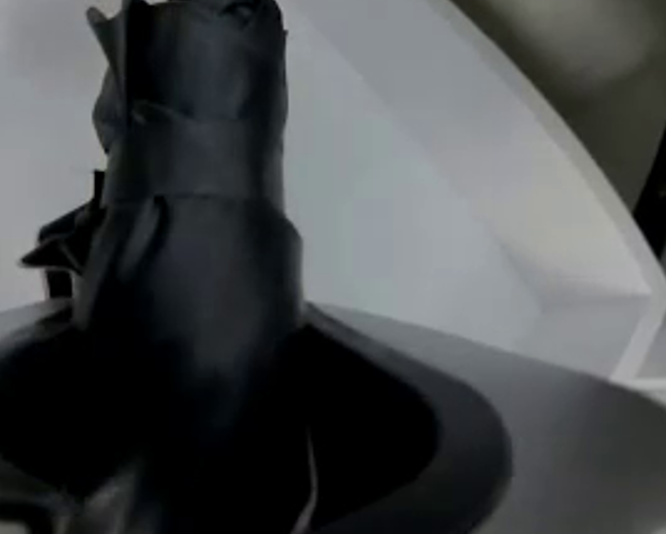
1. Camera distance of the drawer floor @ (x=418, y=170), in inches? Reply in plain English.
The image puts the drawer floor @ (x=418, y=170) at a depth of 9.9 in.
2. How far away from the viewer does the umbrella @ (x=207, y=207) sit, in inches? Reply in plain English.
The estimated depth of the umbrella @ (x=207, y=207) from the camera is 3.4 in.
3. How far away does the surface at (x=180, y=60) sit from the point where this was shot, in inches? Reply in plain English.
From the lens, the surface at (x=180, y=60) is about 3.1 in away.
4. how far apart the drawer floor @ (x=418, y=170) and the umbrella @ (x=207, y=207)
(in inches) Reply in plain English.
distance from the drawer floor @ (x=418, y=170) to the umbrella @ (x=207, y=207) is roughly 7.5 in
